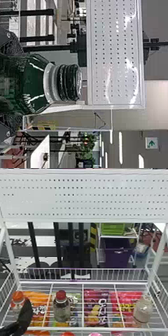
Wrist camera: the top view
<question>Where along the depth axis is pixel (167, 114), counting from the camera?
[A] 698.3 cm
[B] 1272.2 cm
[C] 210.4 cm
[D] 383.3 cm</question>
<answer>[C] 210.4 cm</answer>
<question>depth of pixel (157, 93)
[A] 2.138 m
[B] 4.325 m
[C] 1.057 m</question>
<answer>[A] 2.138 m</answer>
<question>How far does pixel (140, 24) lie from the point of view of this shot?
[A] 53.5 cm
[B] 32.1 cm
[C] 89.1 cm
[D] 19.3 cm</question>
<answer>[A] 53.5 cm</answer>
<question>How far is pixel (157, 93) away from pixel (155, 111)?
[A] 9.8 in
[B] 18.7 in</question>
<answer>[A] 9.8 in</answer>
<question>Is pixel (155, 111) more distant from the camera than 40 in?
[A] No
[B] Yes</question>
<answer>[B] Yes</answer>
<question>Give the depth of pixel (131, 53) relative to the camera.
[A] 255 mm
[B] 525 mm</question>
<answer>[B] 525 mm</answer>
